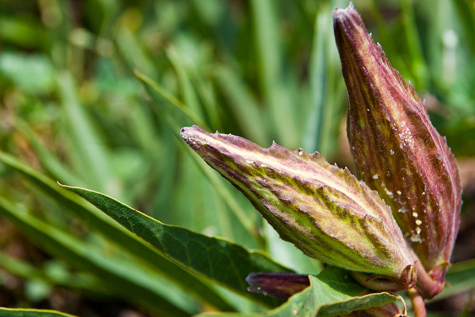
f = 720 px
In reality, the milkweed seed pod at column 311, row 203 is two centimetres wide.
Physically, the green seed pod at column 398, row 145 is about seven centimetres in length.
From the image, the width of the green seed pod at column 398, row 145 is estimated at two centimetres.
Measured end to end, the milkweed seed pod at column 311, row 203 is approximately seven centimetres.
